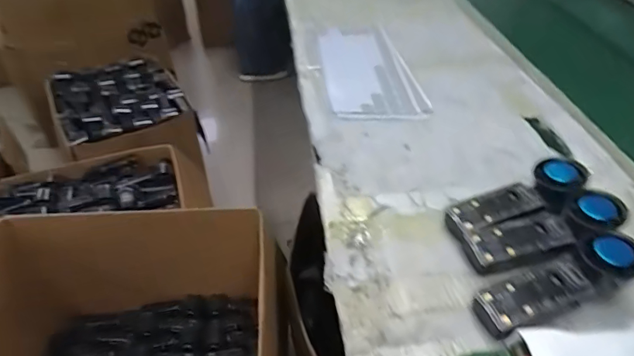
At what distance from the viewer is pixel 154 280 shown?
3.709 ft

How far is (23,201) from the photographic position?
4.258 feet

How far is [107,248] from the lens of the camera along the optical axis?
3.430 ft

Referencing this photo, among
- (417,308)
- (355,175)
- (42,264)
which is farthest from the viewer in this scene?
(42,264)

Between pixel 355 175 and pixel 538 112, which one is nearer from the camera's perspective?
pixel 355 175

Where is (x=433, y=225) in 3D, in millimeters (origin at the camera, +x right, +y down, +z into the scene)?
(138, 56, 538)

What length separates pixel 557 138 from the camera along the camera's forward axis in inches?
26.25

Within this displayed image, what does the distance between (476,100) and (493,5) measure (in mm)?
1151

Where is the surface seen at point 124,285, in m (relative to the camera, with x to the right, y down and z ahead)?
(-0.485, 0.272, 1.125)

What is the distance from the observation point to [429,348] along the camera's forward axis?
414 millimetres

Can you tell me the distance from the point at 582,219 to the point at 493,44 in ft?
1.64

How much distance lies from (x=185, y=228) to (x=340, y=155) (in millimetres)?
535

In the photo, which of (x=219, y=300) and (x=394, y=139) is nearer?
(x=394, y=139)

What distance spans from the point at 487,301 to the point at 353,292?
127 mm

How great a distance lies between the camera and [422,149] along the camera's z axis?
2.044 feet

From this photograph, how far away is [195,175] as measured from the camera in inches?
65.23

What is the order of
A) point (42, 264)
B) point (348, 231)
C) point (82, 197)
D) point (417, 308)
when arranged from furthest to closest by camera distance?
point (82, 197)
point (42, 264)
point (348, 231)
point (417, 308)

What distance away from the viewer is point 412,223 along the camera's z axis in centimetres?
54.4

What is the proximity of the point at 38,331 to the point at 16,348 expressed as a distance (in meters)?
0.07

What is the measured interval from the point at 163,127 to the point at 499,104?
44.99 inches

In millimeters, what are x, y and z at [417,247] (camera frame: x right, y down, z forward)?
(113, 78, 506)

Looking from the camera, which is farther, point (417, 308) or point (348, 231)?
point (348, 231)

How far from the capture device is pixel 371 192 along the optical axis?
0.59 metres
